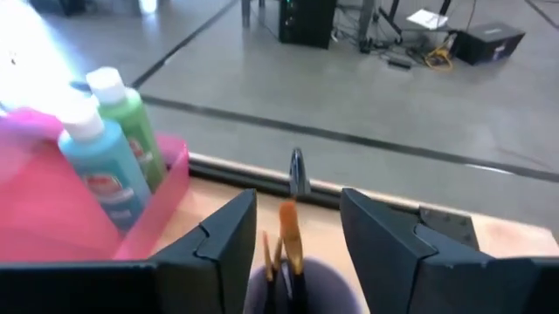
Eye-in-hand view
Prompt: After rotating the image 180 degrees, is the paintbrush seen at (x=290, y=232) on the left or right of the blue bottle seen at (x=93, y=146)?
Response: left

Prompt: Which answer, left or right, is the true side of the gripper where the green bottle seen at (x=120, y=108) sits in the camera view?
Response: left

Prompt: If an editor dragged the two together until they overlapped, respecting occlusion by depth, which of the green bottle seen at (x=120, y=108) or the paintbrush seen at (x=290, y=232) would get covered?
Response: the green bottle

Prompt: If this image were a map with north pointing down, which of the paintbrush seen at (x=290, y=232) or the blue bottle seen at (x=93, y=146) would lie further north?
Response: the paintbrush

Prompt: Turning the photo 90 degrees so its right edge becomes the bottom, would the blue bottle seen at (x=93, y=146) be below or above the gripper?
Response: above

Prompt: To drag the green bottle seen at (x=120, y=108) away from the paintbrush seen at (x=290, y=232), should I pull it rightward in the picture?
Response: no

